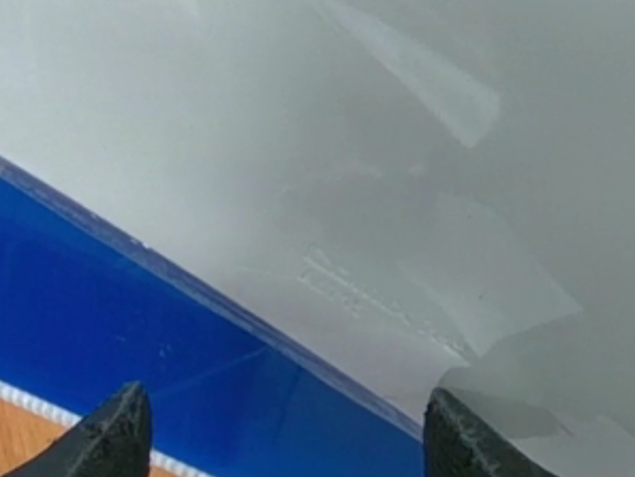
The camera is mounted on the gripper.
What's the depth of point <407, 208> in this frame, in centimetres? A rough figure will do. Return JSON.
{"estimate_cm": 15}
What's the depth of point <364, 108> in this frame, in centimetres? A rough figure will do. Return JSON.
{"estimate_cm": 14}
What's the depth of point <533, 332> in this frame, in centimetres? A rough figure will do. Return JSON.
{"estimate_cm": 15}
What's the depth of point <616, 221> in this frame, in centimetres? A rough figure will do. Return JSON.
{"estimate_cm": 13}
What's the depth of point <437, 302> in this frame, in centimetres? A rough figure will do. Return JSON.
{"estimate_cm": 15}
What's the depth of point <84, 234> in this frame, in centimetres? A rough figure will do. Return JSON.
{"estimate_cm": 18}
